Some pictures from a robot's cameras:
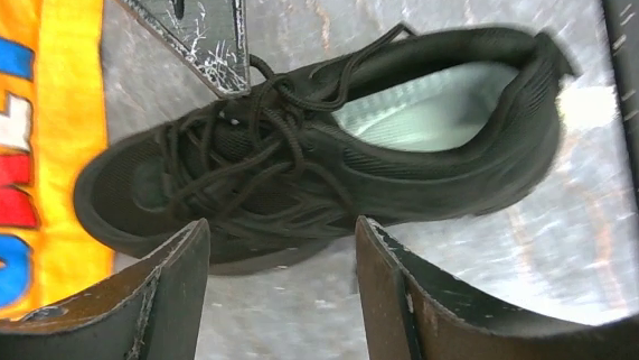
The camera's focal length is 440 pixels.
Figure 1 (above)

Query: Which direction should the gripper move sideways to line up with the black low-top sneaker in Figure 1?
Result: right
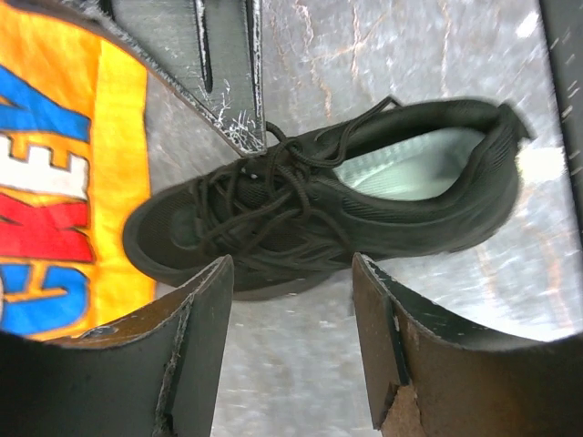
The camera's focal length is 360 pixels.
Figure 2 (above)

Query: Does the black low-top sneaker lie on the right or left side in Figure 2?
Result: right
